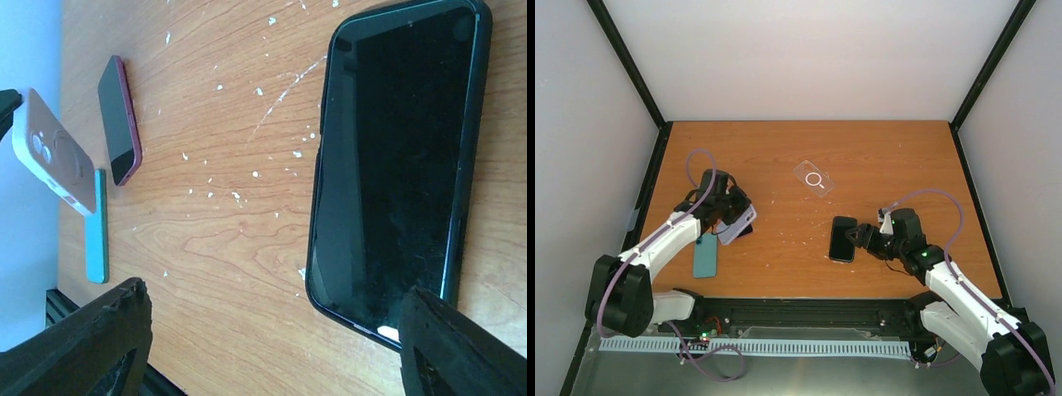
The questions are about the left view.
1. Along the approach axis only, how far from the fingertips to the dark-red phone located at <120, 127> (millimetres)? Use a full sentence.
The along-axis distance from the fingertips to the dark-red phone located at <120, 127> works out to 314 mm.
2. For the next grasp on the dark-red phone located at <120, 127>, shift left or shift right? Use a full sentence.
With respect to the fingers, the dark-red phone located at <120, 127> is located on the left.
